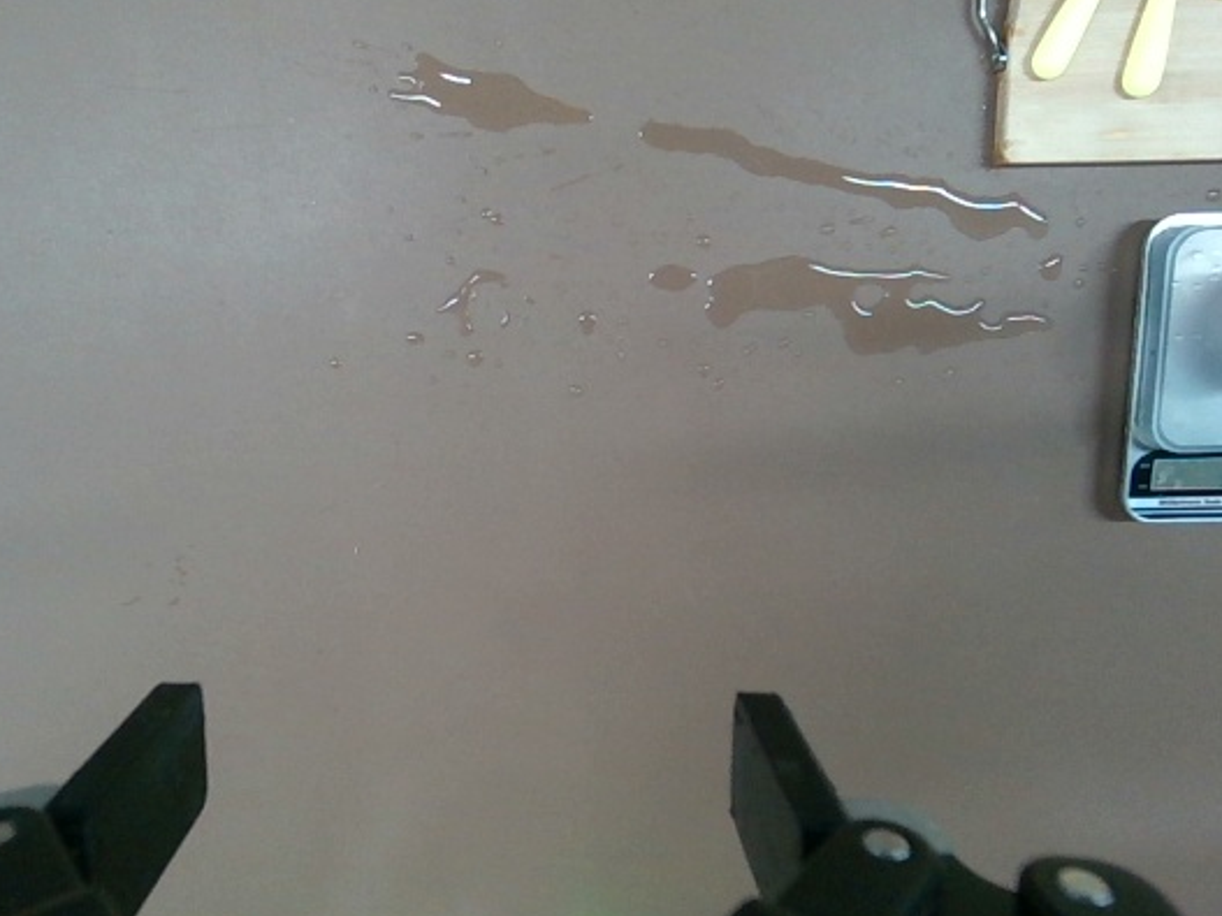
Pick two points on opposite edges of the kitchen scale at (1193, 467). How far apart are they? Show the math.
Real span ~ 20.2 cm
Edge pixels: (1191, 214), (1191, 520)
Span in pixels = 520 - 214 = 306 px
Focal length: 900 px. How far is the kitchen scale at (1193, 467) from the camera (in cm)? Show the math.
Distance from the camera = focal length * real span / span in pixels = 900 * 20.2 / 306 = 59.4 cm
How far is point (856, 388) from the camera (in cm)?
61.0
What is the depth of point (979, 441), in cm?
61.3
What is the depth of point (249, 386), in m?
0.620
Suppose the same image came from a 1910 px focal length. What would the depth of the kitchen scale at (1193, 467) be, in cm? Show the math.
Distance from the camera = focal length * real span / span in pixels = 1910 * 20.2 / 306 = 126.1 cm
